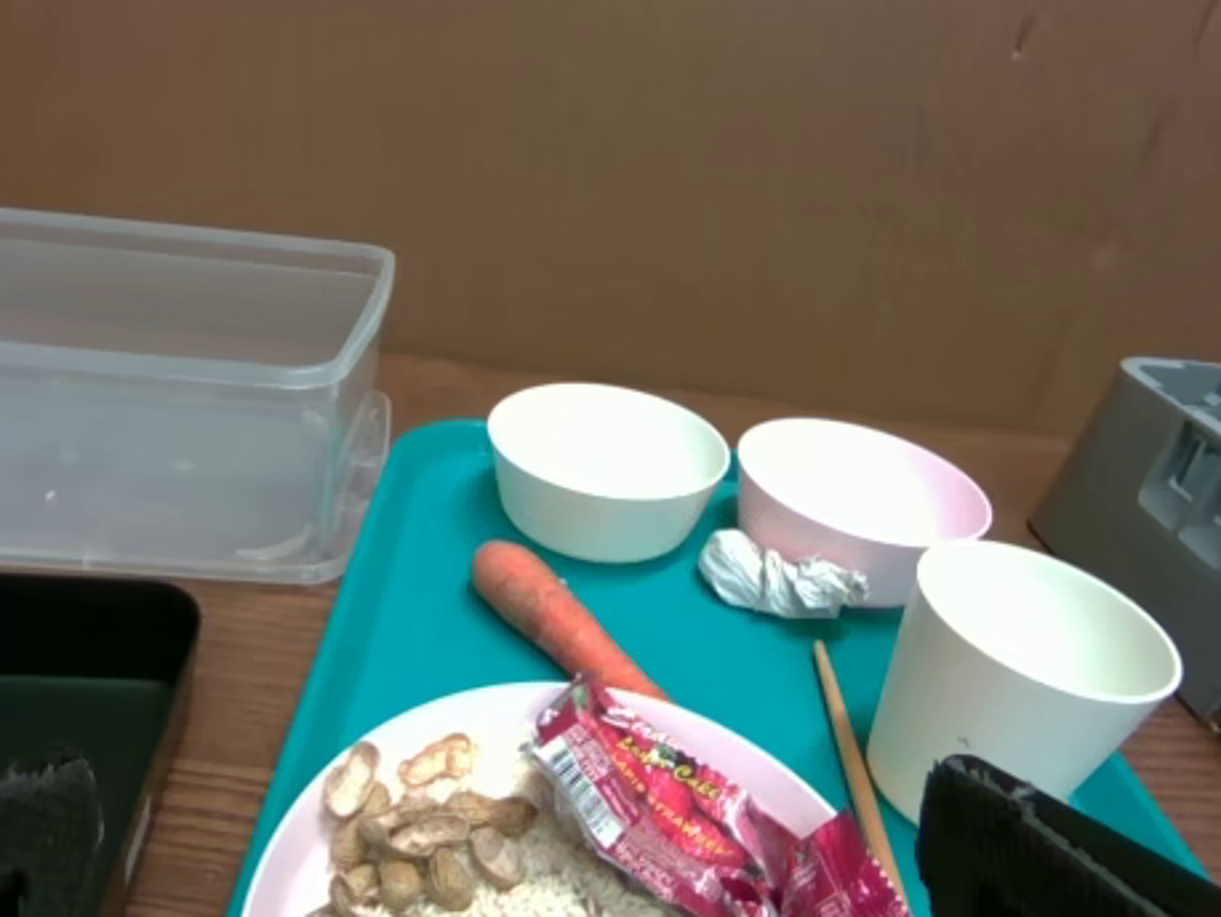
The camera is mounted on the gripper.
### How broad is the white bowl seen at (611, 457)?
Approx. 11.1 centimetres.

### What's the distance to the carrot from the camera position?
Approx. 35.6 centimetres.

### What's the z-distance of the teal tray from the camera?
Approx. 35.4 centimetres.

### Which of these is closer to the viewer: the white bowl seen at (611, 457) or the chopstick?
The chopstick.

